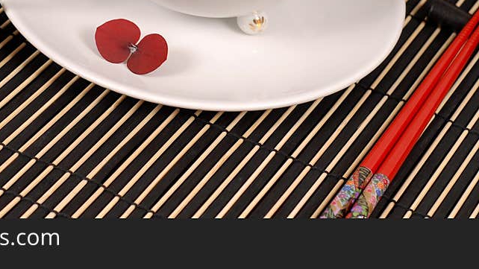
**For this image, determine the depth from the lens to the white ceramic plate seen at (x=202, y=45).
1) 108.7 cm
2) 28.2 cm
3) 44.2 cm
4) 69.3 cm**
4

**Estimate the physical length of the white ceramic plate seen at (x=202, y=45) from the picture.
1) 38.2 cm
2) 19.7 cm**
2

